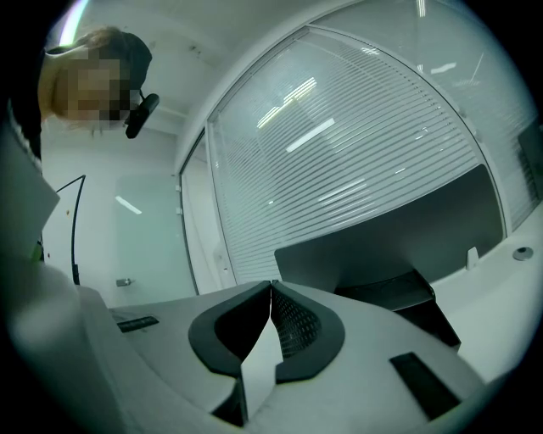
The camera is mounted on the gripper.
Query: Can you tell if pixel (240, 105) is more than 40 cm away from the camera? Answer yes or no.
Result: Yes.
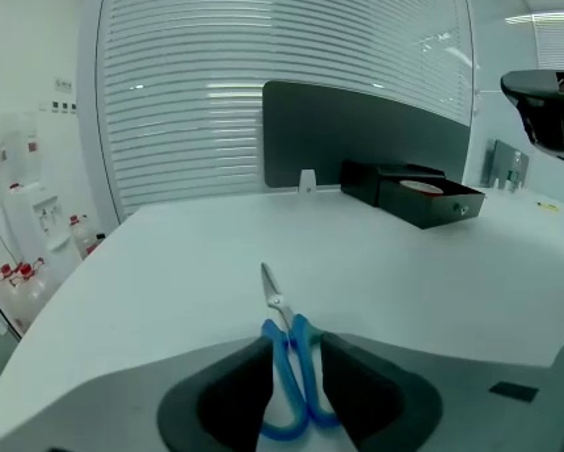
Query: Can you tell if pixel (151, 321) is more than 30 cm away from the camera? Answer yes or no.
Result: No.
